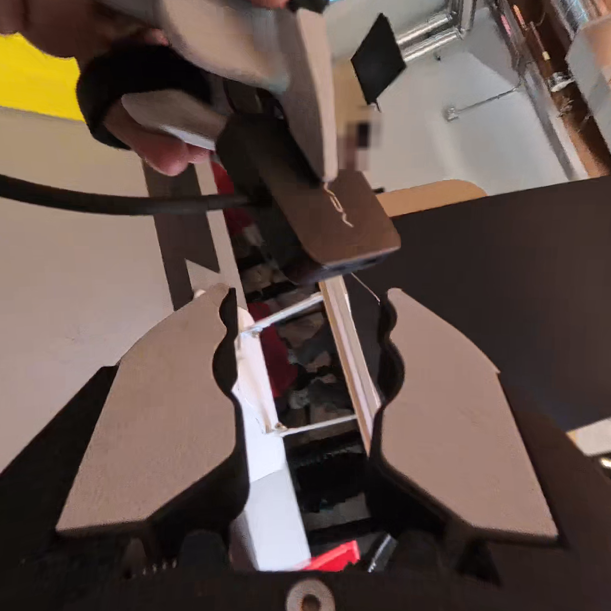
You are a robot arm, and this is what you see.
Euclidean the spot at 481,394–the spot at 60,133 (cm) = 39.8
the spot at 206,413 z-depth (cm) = 8.0
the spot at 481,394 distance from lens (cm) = 8.5
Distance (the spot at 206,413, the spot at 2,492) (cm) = 3.3
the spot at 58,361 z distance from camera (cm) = 27.4
